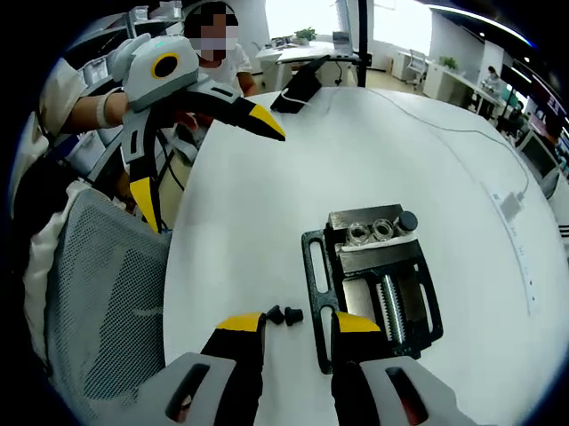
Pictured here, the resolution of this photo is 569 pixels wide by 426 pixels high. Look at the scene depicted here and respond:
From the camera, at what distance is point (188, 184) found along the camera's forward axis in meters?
0.285

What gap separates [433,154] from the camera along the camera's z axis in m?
0.279

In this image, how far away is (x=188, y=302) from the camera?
0.595 ft

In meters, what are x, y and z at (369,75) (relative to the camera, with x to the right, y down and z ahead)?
(1.485, -2.979, 2.669)

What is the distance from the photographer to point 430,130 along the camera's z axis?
1.072 ft

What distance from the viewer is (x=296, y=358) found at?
146mm

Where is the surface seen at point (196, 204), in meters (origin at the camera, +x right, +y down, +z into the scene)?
(-0.149, -0.031, 0.257)

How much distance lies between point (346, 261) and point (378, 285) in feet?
0.137

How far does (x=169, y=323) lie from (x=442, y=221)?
0.379m

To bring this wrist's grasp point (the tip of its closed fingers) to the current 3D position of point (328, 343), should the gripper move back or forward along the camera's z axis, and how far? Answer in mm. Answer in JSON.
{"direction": "forward", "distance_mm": 24}

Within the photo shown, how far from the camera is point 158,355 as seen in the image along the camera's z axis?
0.158m

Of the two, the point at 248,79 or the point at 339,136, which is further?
the point at 248,79

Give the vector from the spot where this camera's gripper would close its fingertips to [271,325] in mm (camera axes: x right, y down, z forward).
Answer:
(-27, 37, 40)

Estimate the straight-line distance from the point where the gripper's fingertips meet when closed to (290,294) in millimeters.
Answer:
57

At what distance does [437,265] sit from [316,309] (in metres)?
0.156

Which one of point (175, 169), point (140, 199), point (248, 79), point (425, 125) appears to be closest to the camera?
point (140, 199)

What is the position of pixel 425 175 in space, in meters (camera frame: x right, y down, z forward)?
(0.216, -0.083, 0.251)

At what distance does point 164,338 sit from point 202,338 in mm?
60

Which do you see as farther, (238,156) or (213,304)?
(238,156)

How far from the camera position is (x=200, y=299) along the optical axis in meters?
0.183

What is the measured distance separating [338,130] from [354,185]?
0.486 feet

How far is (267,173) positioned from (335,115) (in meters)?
0.226

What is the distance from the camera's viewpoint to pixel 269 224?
226mm

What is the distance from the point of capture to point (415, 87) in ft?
7.749

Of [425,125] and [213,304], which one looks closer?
[213,304]

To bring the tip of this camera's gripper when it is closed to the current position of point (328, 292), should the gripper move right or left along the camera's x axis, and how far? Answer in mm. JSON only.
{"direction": "right", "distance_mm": 29}

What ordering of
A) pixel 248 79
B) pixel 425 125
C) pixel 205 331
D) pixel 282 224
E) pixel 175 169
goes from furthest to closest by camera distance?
pixel 175 169, pixel 248 79, pixel 425 125, pixel 282 224, pixel 205 331
